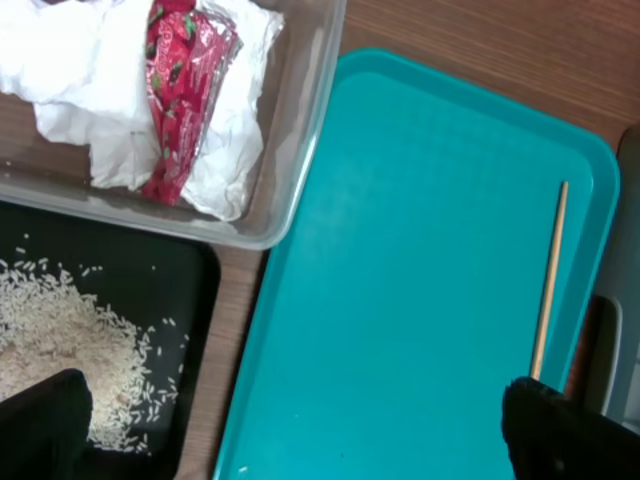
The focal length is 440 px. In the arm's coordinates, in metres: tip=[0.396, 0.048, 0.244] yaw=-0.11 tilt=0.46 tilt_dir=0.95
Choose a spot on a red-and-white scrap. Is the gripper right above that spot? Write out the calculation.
Red-and-white scrap: pixel (180, 92)
Spot straight below the gripper: (220, 267)
Gap right in the image ≈ -0.028 m
Gap up in the image ≈ 0.121 m
Image right, in the arm's axes = (cos(yaw), sin(yaw)) = (cos(-0.11), sin(-0.11)) = (0.994, -0.110)
Image up, in the arm's axes = (-sin(yaw), cos(yaw)) = (0.110, 0.994)
Move = gap right × image right + gap up × image up = -0.028 × (0.994, -0.110) + 0.121 × (0.110, 0.994) = (-0.015, 0.123) m
New position = tip + move = (0.396, 0.048) + (-0.015, 0.123) = (0.381, 0.171) m
Distance to move = √((-0.015)² + 0.123²) = 0.124 m
Lined up (within 0.02 m)? 0.124 ≥ 0.02, so no
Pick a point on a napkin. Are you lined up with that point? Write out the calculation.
Napkin: pixel (99, 80)
Spot straight below the gripper: (220, 267)
Gap right in the image ≈ -0.082 m
Gap up in the image ≈ 0.130 m
Image right, in the arm's axes = (cos(yaw), sin(yaw)) = (cos(-0.11), sin(-0.11)) = (0.994, -0.110)
Image up, in the arm's axes = (-sin(yaw), cos(yaw)) = (0.110, 0.994)
Move = gap right × image right + gap up × image up = -0.082 × (0.994, -0.110) + 0.130 × (0.110, 0.994) = (-0.067, 0.138) m
New position = tip + move = (0.396, 0.048) + (-0.067, 0.138) = (0.329, 0.186) m
Distance to move = √((-0.067)² + 0.138²) = 0.153 m
Lined up (within 0.02 m)? 0.153 ≥ 0.02, so no
